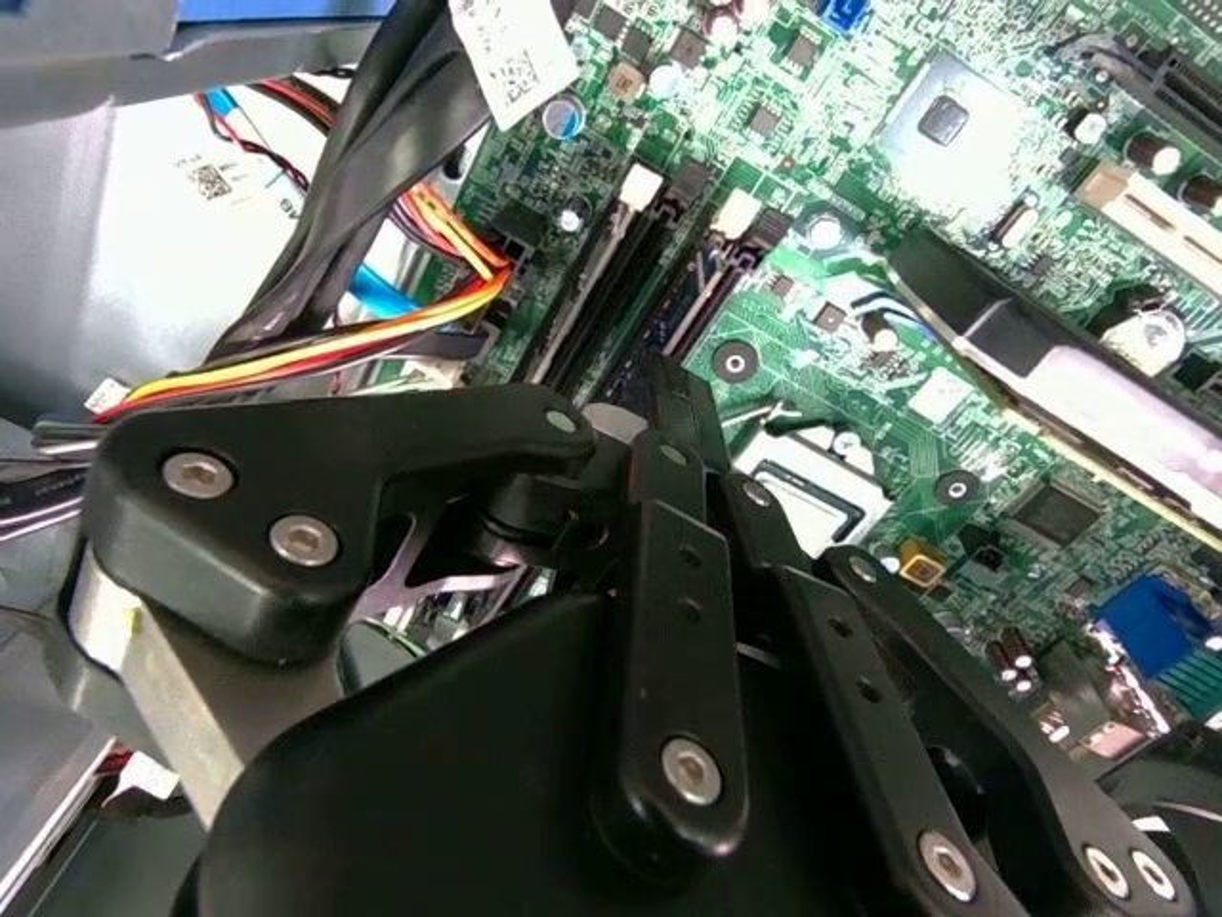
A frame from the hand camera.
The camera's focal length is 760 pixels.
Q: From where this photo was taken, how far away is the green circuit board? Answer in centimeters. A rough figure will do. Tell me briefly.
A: 17 cm, roughly.
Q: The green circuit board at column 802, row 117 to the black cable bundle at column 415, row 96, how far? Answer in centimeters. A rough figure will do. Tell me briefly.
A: Estimated: 9 cm.
